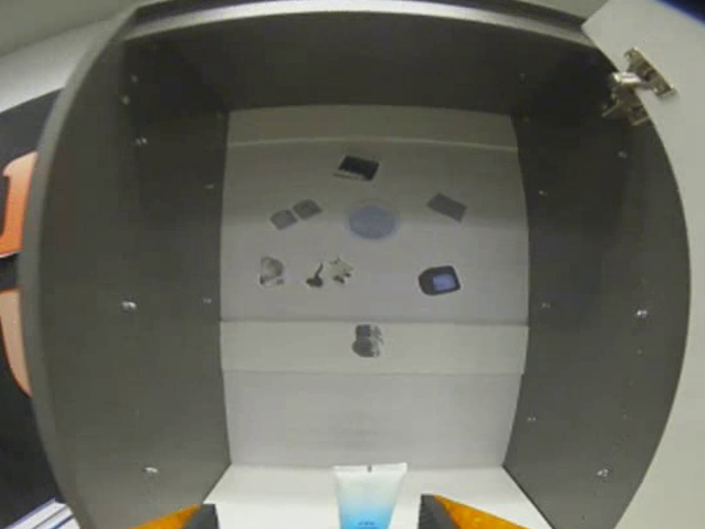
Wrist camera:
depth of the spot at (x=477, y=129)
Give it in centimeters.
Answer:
53.2
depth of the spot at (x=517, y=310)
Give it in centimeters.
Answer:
51.3
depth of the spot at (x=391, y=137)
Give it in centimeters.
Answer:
53.6
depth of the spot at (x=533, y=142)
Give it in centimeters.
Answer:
47.7
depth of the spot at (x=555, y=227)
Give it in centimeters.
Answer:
43.1
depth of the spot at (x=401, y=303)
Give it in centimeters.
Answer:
52.3
